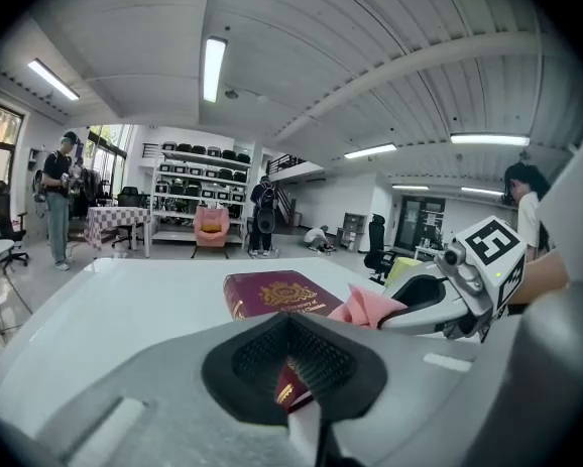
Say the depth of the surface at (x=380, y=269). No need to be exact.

Close to 205 cm.

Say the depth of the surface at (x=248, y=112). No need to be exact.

Close to 264 cm.

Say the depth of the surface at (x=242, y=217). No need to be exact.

Close to 358 cm.

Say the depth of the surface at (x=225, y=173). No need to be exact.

Close to 300 cm.

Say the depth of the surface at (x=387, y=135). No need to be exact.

Close to 262 cm.

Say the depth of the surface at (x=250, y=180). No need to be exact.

Close to 354 cm.

